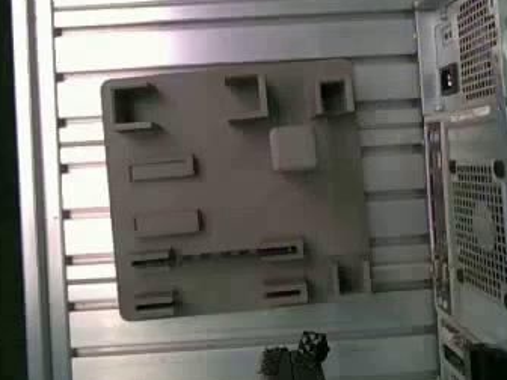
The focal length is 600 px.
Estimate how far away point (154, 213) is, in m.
0.33
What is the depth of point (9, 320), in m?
1.13
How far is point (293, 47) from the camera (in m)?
0.34
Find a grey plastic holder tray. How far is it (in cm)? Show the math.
Position in the image: (236, 160)
Opposite edges: (111, 199), (360, 177)
Apparent size = √((360 - 111)² + (199 - 177)²) = 250 px
Actual size ≈ 13.7 cm
Depth = focal length × actual size / apparent size = 600 × 13.7 / 250 = 32.9 cm
